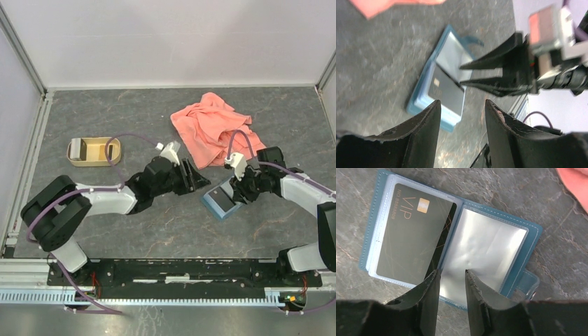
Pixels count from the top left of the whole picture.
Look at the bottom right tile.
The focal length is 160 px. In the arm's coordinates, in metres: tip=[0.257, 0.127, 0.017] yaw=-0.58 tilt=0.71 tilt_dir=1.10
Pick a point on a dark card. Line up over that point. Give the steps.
Dark card: at (410, 243)
Going straight down, the gripper lands at: (452, 270)
Error right in the image ~ -0.038 m
Error up in the image ~ 0.027 m
Image right, in the arm's axes = (cos(yaw), sin(yaw)) = (cos(-0.58), sin(-0.58)) = (0.836, -0.548)
Image up, in the arm's axes = (-sin(yaw), cos(yaw)) = (0.548, 0.836)
Move = error right * image right + error up * image up = -0.038 * (0.836, -0.548) + 0.027 * (0.548, 0.836) = (-0.017, 0.043) m
Target = tip + move = (0.257, 0.127) + (-0.017, 0.043) = (0.240, 0.170) m
Length of the move = sqrt((-0.017)**2 + 0.043**2) = 0.046 m
Lined up to begin with (within 0.02 m)? 0.046 >= 0.02, so no
